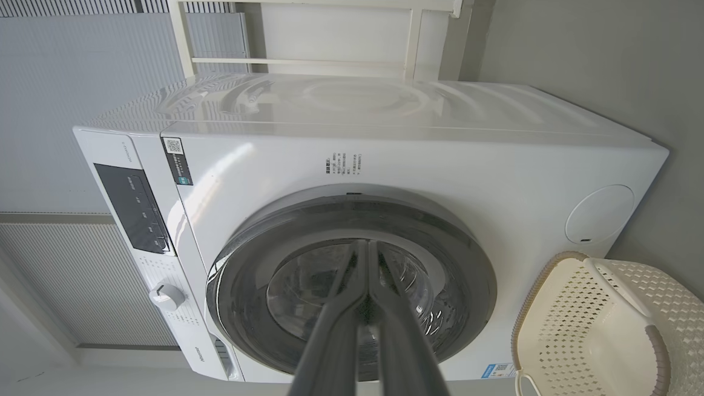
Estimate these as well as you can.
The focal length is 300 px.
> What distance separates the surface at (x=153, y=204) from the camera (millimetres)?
Roughly 405 mm.
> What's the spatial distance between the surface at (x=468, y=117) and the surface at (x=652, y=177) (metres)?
Just about 0.266 m.
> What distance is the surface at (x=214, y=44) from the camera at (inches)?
36.5 in.
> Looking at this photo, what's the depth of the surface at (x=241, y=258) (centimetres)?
It's roughly 40.5 cm from the lens.
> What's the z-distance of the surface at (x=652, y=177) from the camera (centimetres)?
Depth: 38.6 cm.
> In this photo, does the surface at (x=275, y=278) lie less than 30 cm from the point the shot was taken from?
No
